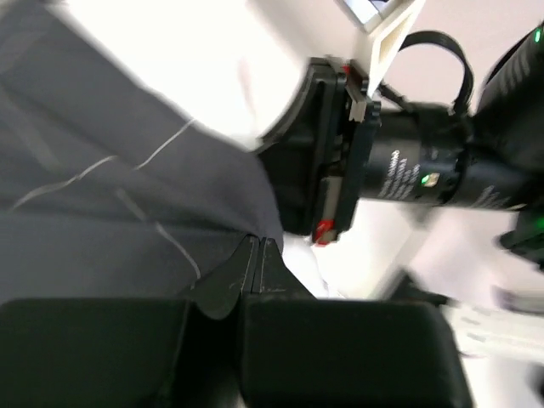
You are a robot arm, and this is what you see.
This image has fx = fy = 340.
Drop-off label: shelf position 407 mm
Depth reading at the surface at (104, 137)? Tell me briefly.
Looks like 31.9 centimeters.
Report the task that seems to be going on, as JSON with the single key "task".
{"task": "handling a piece of cloth with two robot grippers"}
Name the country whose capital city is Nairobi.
Kenya
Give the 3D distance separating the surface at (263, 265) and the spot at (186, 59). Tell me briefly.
approx 54.5 centimeters
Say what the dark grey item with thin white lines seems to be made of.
It seems to be made of woven fabric.
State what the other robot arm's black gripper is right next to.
the edge of the grey cloth
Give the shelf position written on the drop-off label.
407 mm
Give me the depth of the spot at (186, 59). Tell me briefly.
I'd estimate 56.0 centimeters.
